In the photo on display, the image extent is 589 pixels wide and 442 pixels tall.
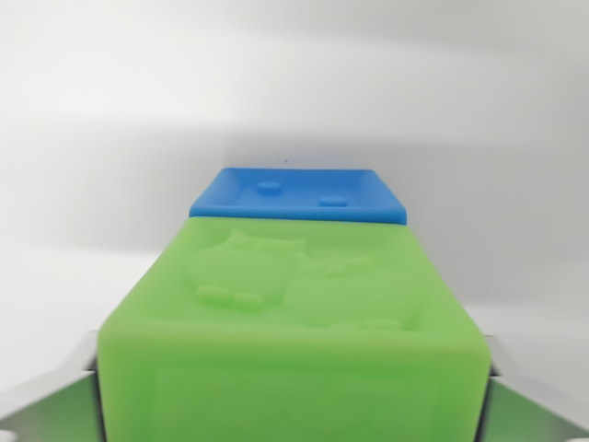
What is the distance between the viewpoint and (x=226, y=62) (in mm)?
152

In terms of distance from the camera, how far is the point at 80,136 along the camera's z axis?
0.16 metres

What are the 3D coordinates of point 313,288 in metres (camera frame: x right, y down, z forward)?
(0.002, 0.012, 0.086)

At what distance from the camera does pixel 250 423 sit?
0.08m

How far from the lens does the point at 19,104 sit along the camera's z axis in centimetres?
15.6

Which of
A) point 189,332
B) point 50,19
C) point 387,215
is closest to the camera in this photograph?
point 189,332

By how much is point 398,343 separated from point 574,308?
5.31 inches

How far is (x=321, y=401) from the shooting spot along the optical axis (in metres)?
0.07

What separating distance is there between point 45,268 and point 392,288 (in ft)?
0.46

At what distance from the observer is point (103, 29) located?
149 millimetres

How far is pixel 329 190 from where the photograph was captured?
14.3cm

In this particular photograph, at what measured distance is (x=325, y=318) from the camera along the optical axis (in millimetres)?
79

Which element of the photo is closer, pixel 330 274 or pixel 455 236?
pixel 330 274

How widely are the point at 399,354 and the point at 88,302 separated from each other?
5.58 inches

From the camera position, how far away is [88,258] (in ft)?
0.56

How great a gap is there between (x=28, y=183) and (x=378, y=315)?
140 millimetres

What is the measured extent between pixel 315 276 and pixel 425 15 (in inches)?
4.00

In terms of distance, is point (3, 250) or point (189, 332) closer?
point (189, 332)

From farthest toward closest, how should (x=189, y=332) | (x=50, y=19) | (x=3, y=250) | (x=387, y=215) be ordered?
(x=3, y=250)
(x=50, y=19)
(x=387, y=215)
(x=189, y=332)

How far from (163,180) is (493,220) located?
0.385 feet

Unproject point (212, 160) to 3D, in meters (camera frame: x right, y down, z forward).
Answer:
(-0.031, -0.021, 0.161)

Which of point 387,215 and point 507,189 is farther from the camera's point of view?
point 507,189

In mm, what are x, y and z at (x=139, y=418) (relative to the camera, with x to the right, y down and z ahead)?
(-27, 32, 77)
